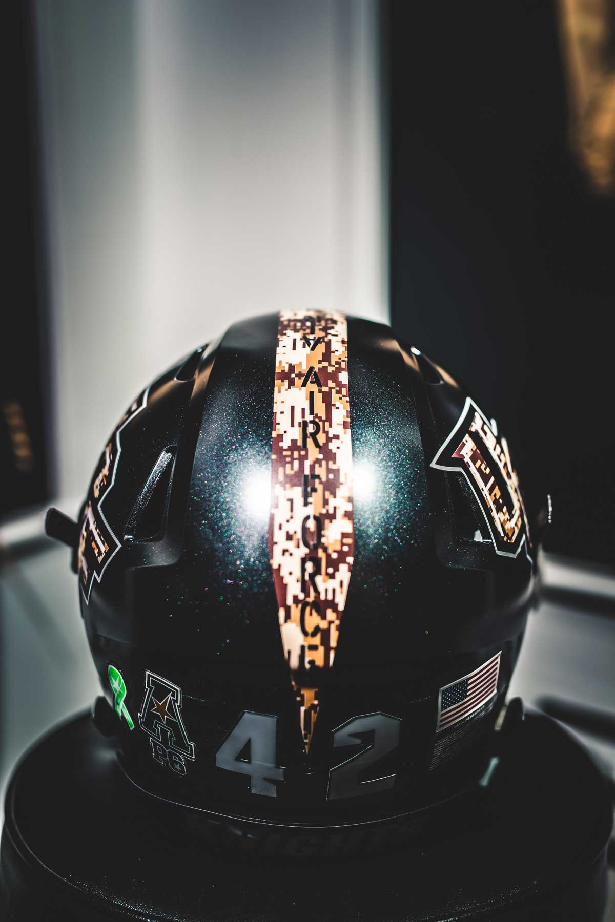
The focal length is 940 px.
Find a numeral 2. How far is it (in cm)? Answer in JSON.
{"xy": [365, 757], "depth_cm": 45.8}
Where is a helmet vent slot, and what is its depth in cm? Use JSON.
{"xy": [152, 502], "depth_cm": 49.3}
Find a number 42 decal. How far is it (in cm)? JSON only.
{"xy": [343, 775], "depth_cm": 45.9}
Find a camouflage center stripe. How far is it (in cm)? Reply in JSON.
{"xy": [310, 493], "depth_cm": 45.7}
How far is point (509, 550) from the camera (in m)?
0.490
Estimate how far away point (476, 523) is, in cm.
48.8
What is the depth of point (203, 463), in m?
0.472
